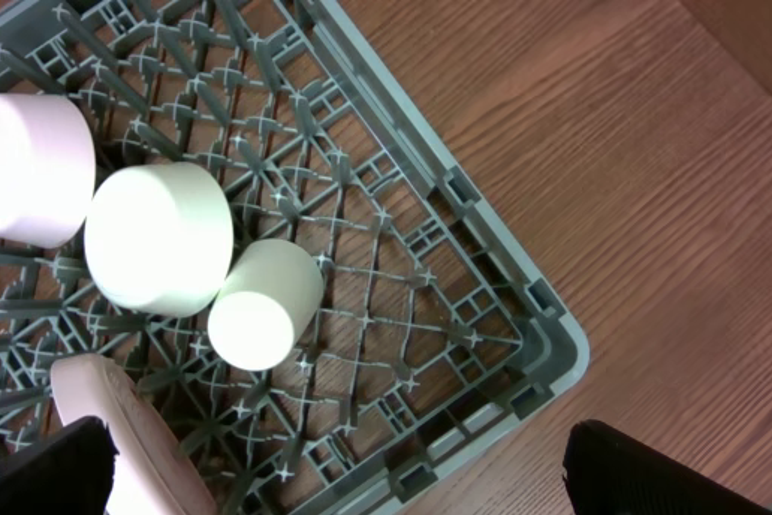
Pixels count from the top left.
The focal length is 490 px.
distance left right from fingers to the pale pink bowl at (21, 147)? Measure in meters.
Taken left-right from the claw, the pale pink bowl at (21, 147) is located 0.215 m to the left.
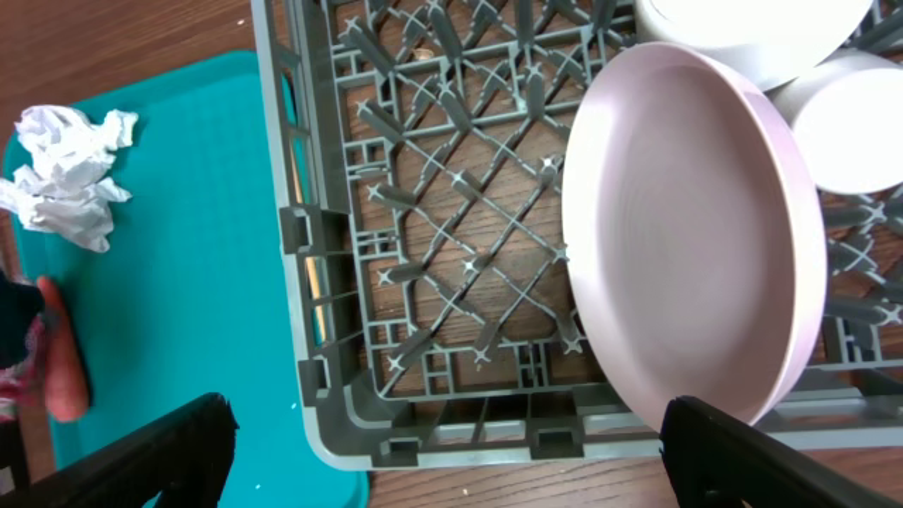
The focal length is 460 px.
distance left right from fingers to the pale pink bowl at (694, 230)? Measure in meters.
Taken left-right from the claw, the pale pink bowl at (694, 230) is located 0.117 m to the right.
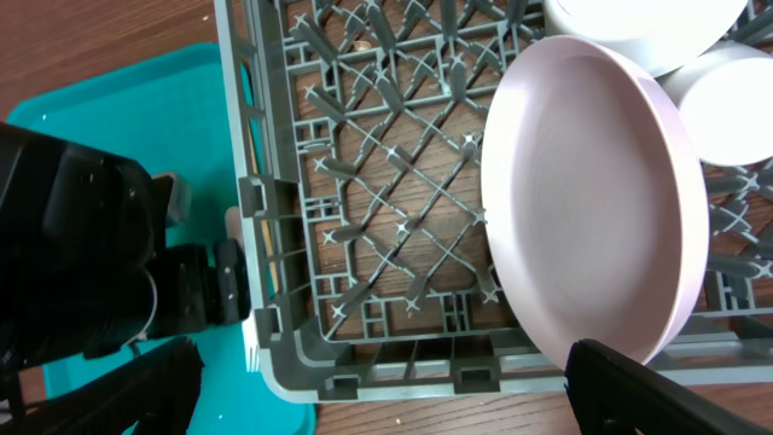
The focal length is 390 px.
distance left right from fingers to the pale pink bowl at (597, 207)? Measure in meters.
Taken left-right from the claw, the pale pink bowl at (597, 207) is located 0.117 m to the right.
